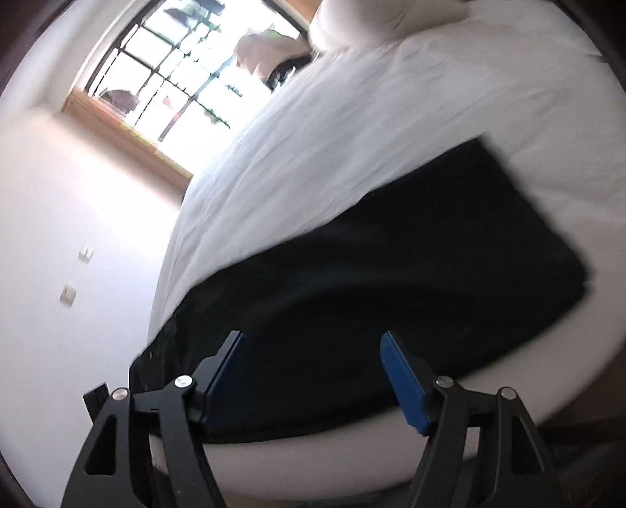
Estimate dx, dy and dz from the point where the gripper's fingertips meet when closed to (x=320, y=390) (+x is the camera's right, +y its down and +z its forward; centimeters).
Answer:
(0.3, 5.3, 3.2)

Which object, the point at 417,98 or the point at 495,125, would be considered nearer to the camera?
the point at 495,125

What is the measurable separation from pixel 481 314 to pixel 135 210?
216.7 centimetres

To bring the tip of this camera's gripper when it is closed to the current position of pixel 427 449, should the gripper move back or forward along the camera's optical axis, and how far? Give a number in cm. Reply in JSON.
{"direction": "back", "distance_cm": 8.2}

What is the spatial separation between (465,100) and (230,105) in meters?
2.545

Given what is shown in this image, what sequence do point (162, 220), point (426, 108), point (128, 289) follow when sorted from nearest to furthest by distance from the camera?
point (426, 108) < point (128, 289) < point (162, 220)

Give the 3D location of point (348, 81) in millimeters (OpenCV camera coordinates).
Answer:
(68, -382, 378)

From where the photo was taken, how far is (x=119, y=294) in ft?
3.603

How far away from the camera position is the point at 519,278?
10.7cm

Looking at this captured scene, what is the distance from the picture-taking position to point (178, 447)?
0.043 meters

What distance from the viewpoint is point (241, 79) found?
5.745 ft

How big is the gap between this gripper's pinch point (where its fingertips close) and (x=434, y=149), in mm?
192

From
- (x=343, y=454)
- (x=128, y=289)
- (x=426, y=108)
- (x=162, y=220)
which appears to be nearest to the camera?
(x=343, y=454)

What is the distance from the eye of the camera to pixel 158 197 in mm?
1871

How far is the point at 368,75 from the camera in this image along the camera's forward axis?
1.120 feet

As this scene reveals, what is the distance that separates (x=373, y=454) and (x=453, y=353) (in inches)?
3.22

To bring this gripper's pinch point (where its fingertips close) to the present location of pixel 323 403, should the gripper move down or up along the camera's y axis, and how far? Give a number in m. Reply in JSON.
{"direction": "down", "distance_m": 0.060}

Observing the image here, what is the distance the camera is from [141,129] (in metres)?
1.629

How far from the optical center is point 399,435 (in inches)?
4.52

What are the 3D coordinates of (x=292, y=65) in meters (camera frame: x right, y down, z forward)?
(-0.177, -1.642, 1.414)

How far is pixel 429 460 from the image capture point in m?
0.040

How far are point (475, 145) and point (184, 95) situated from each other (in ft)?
8.625

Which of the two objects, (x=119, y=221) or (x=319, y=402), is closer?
(x=319, y=402)

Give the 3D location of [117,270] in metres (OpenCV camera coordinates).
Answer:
(-1.267, 0.012, 1.163)

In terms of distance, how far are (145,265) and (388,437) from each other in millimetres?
1815

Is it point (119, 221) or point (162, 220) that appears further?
point (162, 220)

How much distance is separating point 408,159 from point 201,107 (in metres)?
2.593
